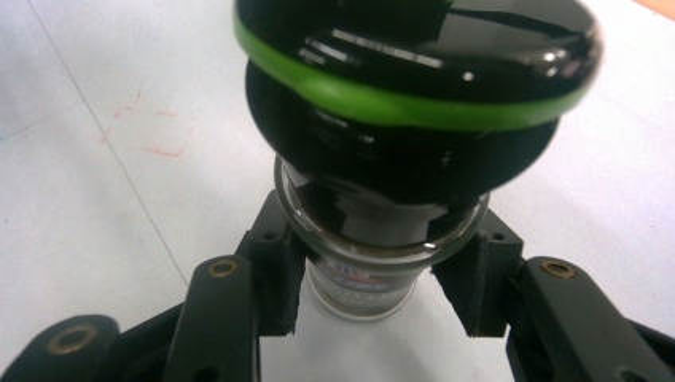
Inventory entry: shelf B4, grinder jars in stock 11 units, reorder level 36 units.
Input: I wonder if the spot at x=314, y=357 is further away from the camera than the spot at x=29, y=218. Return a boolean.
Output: False
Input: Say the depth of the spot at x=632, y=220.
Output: About 5.7 inches
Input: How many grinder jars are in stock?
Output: There are 11 units in stock.
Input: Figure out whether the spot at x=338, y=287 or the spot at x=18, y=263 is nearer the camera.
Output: The spot at x=338, y=287
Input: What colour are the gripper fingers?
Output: The gripper fingers are black.
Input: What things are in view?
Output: A clear container with a large rounded top, two gripper fingers and a pale surface are in view.
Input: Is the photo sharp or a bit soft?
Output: A bit soft
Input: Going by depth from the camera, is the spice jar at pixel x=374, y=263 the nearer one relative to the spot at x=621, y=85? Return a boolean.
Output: True
